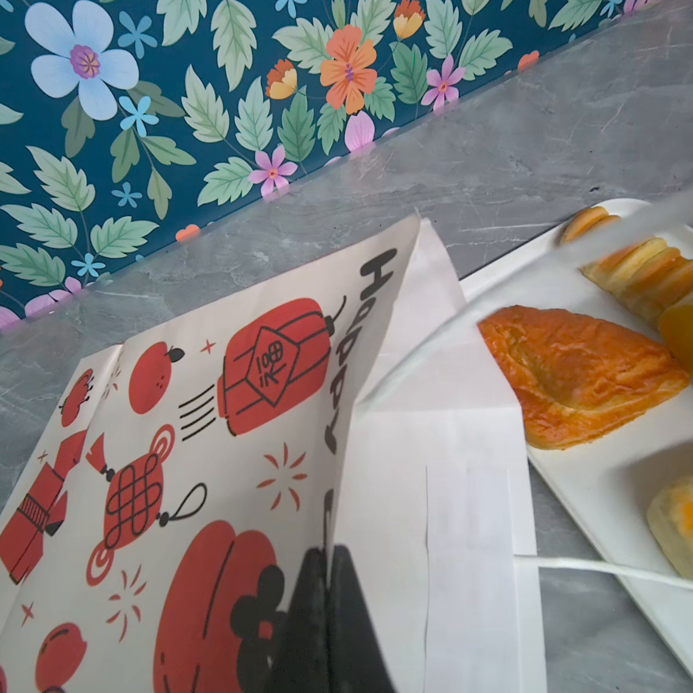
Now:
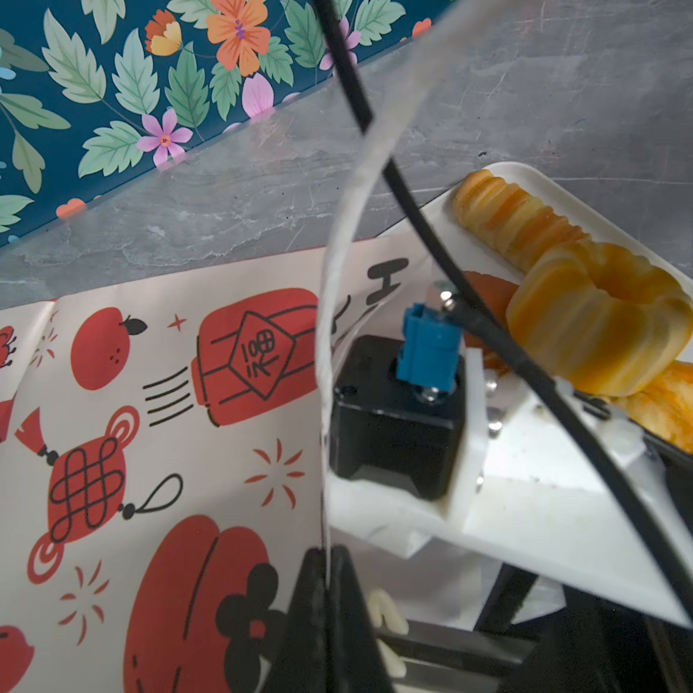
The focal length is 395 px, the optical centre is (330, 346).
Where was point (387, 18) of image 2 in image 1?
[493, 53]
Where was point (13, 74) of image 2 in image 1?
[157, 120]
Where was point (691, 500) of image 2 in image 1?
moved
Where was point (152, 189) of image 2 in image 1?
[259, 217]
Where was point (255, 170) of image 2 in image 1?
[354, 202]
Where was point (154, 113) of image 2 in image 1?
[266, 149]
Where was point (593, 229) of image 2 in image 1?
out of view
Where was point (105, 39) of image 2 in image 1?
[232, 87]
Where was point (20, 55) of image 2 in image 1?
[164, 104]
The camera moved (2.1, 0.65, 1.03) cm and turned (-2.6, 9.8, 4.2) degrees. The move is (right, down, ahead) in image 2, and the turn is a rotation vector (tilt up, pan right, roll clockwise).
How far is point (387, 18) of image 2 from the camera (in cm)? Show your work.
Match in image 1: (493, 53)
Lens distortion: small, but non-square pixels can throw off triangulation
Depth ≈ 50.6 cm
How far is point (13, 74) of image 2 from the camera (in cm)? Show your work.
Match in image 1: (157, 120)
Lens distortion: small, but non-square pixels can throw off triangulation
Depth ≈ 35.5 cm
